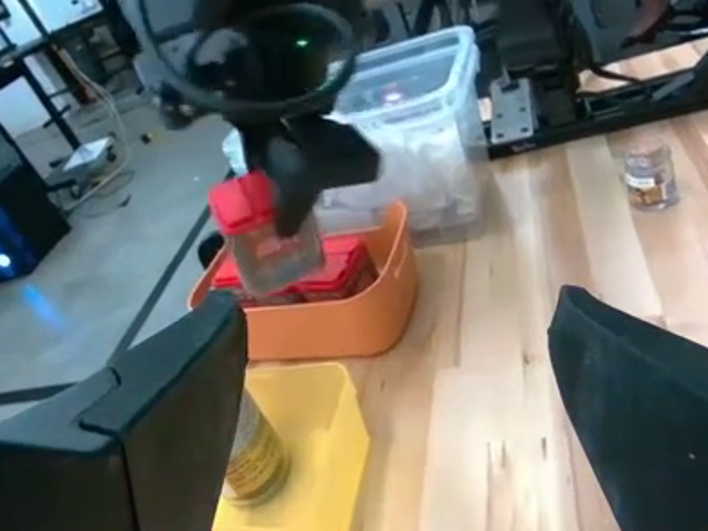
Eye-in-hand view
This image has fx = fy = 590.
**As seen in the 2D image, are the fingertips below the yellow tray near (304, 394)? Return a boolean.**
False.

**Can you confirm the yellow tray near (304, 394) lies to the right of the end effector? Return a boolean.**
False

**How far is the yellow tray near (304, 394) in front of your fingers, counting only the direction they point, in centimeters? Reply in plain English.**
The remaining forward travel before the fingers are even with the yellow tray near (304, 394) is 29.2 centimeters.

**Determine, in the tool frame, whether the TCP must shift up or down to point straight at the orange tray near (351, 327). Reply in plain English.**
For pointing at the orange tray near (351, 327), the required vertical shift in the gripper's own frame is down.

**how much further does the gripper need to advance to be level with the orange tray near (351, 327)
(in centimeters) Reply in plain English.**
Along the gripper's pointing direction, the orange tray near (351, 327) lies ahead of the fingertips by 35.0 centimeters.

